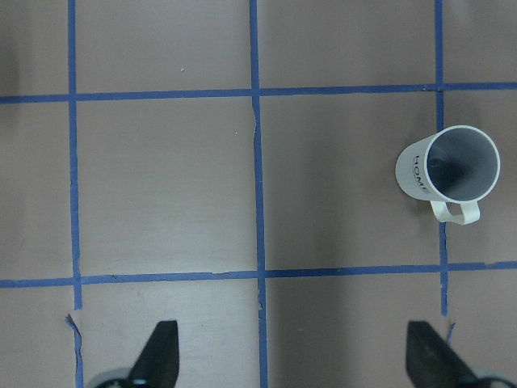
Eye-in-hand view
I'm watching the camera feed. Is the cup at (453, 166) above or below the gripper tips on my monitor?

In the image, the cup at (453, 166) is above the gripper tips.

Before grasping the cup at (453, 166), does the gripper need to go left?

no

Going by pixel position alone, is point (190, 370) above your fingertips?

No.

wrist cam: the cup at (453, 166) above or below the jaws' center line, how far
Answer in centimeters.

Move 5.9 centimeters up.

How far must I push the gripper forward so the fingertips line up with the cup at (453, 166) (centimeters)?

32.6 centimeters from the fingertips.

